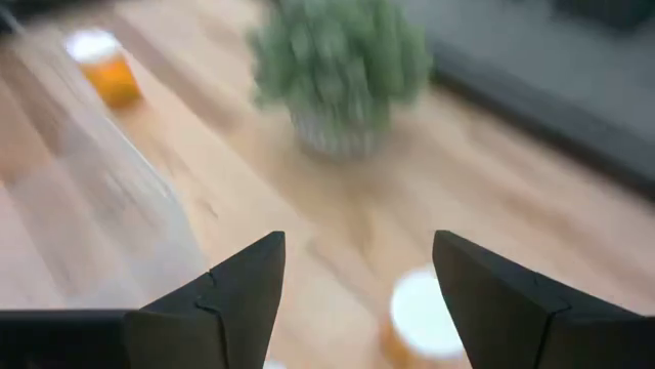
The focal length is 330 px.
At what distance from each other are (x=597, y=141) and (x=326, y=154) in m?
0.267

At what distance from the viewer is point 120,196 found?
0.289m

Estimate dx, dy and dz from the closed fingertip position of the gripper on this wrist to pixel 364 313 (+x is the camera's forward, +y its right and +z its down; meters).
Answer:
(0.130, 0.015, 0.073)

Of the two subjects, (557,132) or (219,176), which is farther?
(557,132)

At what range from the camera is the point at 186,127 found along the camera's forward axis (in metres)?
0.335

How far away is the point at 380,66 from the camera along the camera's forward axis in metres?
0.235

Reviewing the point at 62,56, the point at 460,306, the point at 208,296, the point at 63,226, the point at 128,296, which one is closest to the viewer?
the point at 208,296

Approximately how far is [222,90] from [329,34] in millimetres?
190

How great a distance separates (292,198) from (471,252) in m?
0.216

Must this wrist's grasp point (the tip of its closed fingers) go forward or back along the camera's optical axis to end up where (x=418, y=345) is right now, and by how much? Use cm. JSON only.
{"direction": "forward", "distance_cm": 5.8}

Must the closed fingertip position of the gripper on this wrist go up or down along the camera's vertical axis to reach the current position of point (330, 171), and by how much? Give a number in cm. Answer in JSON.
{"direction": "up", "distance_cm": 3.2}

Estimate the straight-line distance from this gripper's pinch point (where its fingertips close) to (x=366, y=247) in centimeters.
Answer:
16.3

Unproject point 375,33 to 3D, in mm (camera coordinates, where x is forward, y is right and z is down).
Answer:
(226, 32, -104)

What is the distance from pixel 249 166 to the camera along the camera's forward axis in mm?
309

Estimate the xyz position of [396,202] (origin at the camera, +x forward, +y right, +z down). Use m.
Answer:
(0.292, 0.059, 0.014)

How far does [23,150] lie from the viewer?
1.062ft

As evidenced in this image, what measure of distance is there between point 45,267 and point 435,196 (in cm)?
32.1

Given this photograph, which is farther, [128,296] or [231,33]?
[231,33]

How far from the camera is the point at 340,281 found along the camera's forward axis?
0.251 metres

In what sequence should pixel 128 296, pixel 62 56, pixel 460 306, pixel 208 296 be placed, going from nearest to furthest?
1. pixel 208 296
2. pixel 460 306
3. pixel 128 296
4. pixel 62 56

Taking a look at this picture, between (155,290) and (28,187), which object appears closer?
(155,290)

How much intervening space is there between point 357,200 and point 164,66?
0.287 meters

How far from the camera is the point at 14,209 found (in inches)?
11.11

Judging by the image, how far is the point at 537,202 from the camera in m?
0.297

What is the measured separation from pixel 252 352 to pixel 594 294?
286 millimetres

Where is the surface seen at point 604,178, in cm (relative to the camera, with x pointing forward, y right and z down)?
(31.4, 26.3, -0.7)

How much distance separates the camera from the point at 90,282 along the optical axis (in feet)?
0.808
